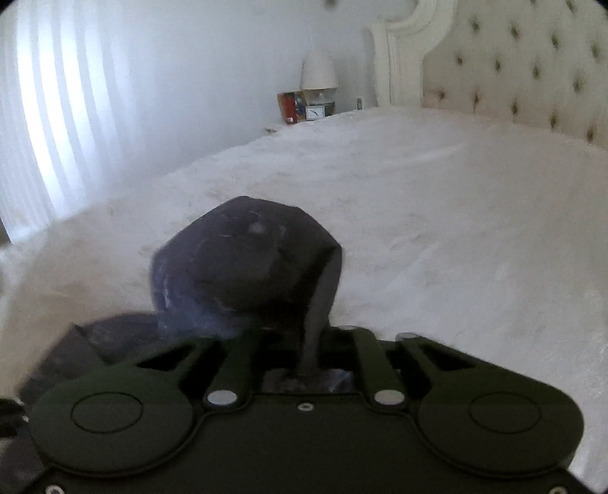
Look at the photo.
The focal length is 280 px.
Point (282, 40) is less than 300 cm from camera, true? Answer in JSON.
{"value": true}
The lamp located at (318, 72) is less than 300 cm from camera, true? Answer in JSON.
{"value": true}
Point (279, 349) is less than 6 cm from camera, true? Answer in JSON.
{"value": false}
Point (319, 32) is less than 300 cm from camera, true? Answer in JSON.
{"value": true}
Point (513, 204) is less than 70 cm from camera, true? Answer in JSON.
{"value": true}
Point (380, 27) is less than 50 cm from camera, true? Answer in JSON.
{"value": false}
